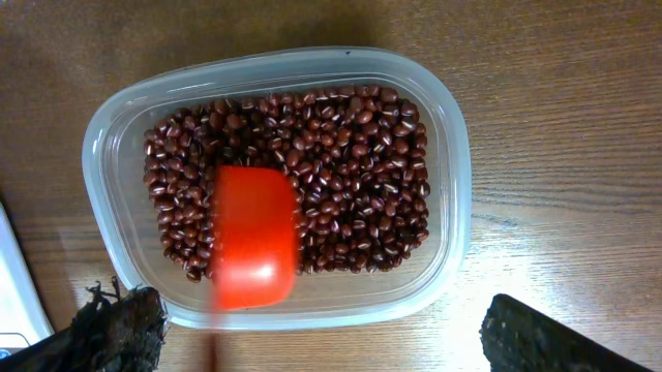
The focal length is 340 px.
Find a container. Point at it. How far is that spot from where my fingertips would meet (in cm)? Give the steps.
Where the fingertips would meet: pixel (327, 308), depth ≈ 9.5 cm
Container: pixel (336, 299), depth ≈ 16.2 cm
Forward = object depth - fingertip depth = 16.2 - 9.5 = 6.7 cm
Right of the fingertips ≈ 0.4 cm
Down from the fingertips ≈ 2.0 cm
Straight-line distance = √(forward² + right² + down²) = √(6.7² + 0.4² + 2.0²) = 7.0 cm
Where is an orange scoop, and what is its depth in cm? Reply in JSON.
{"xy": [253, 264], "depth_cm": 14.9}
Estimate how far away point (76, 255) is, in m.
0.245
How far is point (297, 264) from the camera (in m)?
0.172
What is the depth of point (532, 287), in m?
0.221
